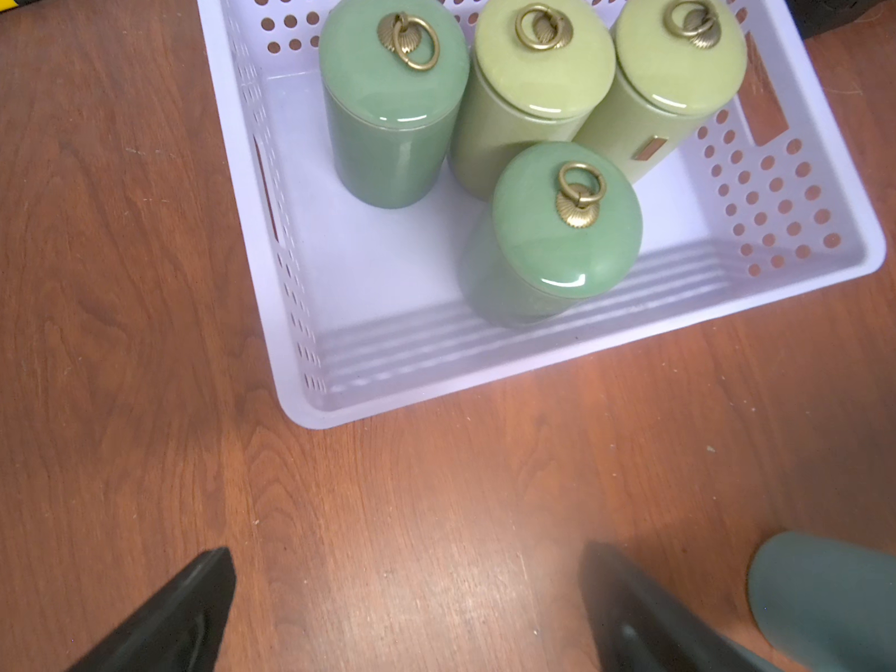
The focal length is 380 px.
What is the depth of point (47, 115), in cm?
26.1
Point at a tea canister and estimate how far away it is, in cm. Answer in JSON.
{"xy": [393, 45], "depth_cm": 18.5}
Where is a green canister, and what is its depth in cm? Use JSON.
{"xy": [554, 241], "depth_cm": 18.1}
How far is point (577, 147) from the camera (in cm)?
19.7
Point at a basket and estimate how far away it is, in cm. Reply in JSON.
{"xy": [760, 220], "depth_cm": 26.2}
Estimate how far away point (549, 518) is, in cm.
25.2
